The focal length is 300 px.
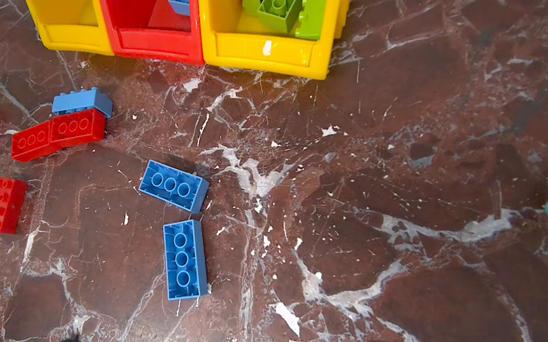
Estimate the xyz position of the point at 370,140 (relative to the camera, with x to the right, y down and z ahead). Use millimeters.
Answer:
(80, -24, 290)

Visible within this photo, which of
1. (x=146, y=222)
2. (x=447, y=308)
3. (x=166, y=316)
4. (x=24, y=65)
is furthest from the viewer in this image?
(x=24, y=65)

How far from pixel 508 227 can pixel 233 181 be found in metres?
0.21

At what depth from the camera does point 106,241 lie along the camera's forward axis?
0.31 metres

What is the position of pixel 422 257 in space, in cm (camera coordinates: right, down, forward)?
(11.0, 6.3, 26.2)

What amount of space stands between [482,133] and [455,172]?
0.116 feet

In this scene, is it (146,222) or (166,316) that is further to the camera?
(146,222)

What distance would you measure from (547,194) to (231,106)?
25.7 centimetres

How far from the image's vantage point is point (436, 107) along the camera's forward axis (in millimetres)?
289

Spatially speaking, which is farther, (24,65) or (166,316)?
(24,65)

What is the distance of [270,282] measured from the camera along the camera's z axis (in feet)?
0.89

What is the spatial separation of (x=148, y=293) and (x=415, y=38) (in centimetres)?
33.5

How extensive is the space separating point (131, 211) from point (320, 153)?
20.5 centimetres

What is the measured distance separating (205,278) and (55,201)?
22.0cm

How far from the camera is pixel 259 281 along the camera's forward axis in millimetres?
274

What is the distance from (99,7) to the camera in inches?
11.93

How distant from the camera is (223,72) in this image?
1.096 feet

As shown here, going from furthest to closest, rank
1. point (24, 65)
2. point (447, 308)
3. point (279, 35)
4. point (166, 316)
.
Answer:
1. point (24, 65)
2. point (279, 35)
3. point (166, 316)
4. point (447, 308)

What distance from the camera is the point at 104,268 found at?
0.30 m

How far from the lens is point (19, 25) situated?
0.42m

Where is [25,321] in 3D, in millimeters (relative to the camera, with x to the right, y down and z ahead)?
(-284, 163, 299)

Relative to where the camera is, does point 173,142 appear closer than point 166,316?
No

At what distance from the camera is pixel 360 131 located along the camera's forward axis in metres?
0.29
